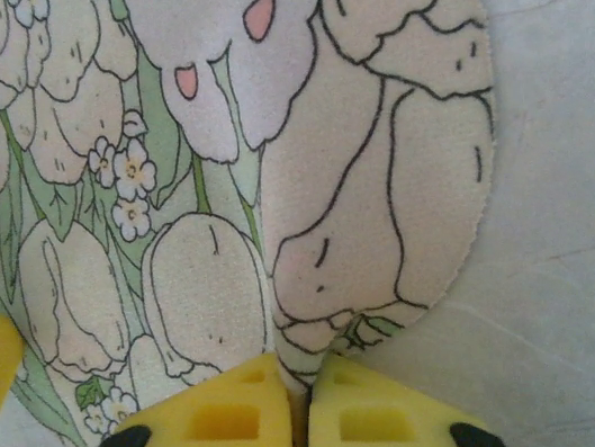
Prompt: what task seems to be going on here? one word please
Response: gripping

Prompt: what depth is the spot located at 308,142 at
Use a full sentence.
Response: The spot located at 308,142 is at a depth of 0.075 m.

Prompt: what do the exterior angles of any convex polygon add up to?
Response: 360 degrees

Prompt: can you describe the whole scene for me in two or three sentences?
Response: a yellow two-fingered gripper reaches in from the bottom of the view, with its tips at a piece of flat material printed with pale flowers and green leaves. the printed piece has a rounded edge on the right and looks creased or folded near the gripper. it's lying on a plain light grey surface.

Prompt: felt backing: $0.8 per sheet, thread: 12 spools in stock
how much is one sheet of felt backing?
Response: one sheet of felt backing costs $0.8.

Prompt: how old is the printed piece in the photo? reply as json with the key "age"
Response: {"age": "can't tell from the photo"}

